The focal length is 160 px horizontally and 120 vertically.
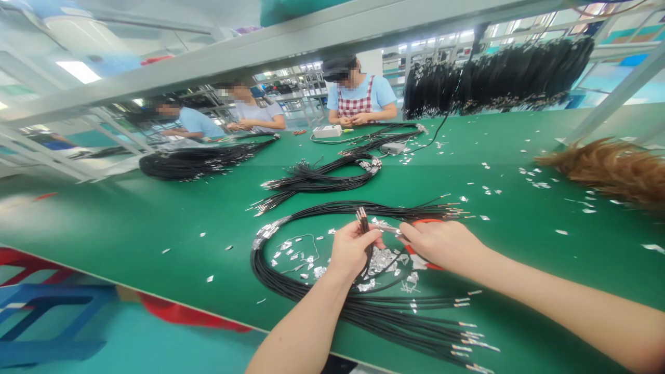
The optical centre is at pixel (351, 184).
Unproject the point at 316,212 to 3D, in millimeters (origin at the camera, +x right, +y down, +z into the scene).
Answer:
(-94, 101, 439)

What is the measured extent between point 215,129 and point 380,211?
2.165 m

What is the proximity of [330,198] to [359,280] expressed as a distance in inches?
10.84

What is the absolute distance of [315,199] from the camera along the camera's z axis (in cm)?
50.5

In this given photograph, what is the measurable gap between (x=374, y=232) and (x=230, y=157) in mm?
930

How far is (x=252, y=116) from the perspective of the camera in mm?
1315

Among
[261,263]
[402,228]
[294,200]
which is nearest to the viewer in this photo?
[402,228]

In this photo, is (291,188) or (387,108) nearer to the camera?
(291,188)

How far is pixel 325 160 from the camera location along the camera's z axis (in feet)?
2.293

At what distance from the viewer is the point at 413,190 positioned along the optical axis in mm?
483

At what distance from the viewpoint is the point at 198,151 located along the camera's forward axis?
0.949 metres

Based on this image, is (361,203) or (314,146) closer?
(361,203)

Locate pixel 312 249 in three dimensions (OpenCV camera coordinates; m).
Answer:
(-0.087, 0.195, 0.368)

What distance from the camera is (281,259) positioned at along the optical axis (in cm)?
36.1

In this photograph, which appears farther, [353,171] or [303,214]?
[353,171]

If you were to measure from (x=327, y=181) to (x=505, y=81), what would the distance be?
1.573 m

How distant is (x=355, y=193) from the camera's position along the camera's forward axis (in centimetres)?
50.7

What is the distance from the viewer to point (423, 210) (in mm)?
380

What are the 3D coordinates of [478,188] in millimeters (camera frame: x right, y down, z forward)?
(353, 15, 449)

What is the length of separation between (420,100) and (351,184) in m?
1.406

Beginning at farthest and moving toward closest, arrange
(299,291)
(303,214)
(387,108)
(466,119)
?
(387,108) > (466,119) > (303,214) > (299,291)

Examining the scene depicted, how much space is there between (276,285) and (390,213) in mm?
303

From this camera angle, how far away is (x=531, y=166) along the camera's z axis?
48.9cm
